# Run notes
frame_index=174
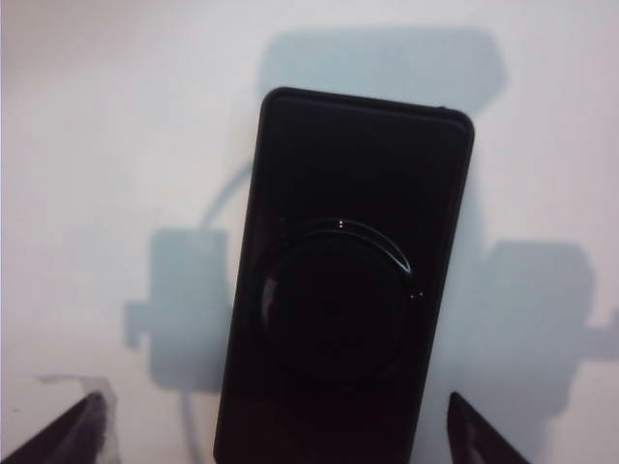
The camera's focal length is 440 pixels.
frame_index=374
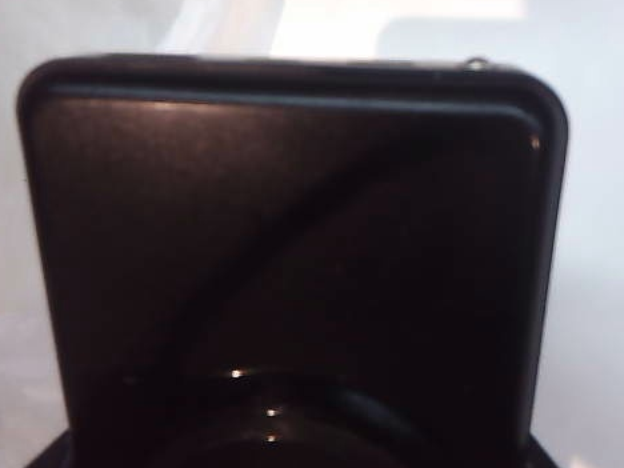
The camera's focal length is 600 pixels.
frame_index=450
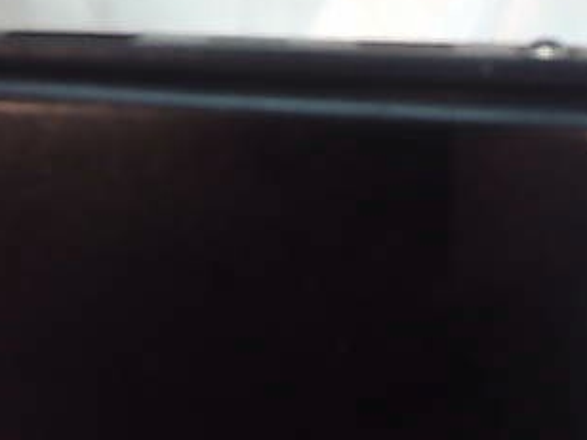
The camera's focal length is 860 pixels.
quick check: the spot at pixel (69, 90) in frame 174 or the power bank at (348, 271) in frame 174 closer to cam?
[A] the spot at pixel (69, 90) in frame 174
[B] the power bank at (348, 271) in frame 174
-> B
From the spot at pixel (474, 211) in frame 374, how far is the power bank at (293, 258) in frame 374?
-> 2.3 cm
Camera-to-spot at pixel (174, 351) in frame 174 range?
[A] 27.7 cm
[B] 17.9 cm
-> B
